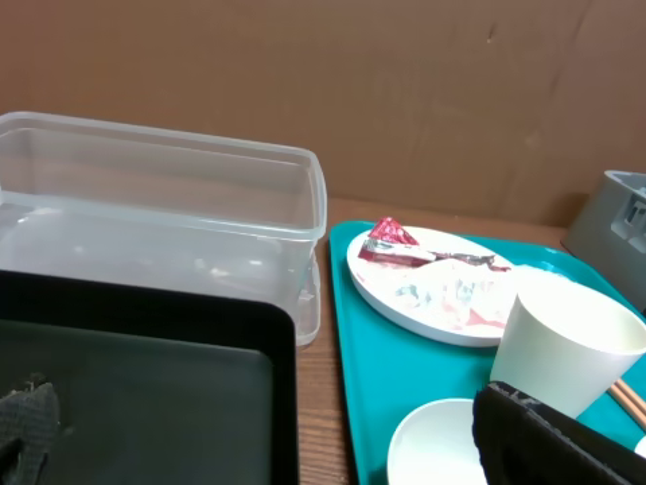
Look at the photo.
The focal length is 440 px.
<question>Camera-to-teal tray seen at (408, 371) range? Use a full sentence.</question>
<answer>Relative to the camera, the teal tray seen at (408, 371) sits at a depth of 0.341 m.</answer>
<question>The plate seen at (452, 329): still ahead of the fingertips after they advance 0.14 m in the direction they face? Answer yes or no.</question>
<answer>Yes.</answer>
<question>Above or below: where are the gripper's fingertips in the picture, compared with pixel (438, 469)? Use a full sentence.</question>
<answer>In the picture, the gripper's fingertips are above pixel (438, 469).</answer>
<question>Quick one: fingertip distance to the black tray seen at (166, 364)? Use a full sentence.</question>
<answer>The separation between the fingertips and the black tray seen at (166, 364) measures 0.236 m.</answer>
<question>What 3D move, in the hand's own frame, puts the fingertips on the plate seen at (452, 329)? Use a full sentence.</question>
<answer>Shift 0.154 m to the right, 0.151 m down and 0.224 m forward.</answer>
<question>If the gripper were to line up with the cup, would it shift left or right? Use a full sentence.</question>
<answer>Relative to the end effector, the cup falls on the right.</answer>
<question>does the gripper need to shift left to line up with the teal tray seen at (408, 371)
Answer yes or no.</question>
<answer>No.</answer>
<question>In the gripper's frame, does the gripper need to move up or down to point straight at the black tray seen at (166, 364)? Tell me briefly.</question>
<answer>It's down.</answer>
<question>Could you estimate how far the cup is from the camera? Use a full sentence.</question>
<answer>As far as I can tell, the cup is 0.264 m from the camera.</answer>
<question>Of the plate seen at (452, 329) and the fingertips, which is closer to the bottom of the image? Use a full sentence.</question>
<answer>The fingertips are closer to the bottom edge than the plate seen at (452, 329).</answer>
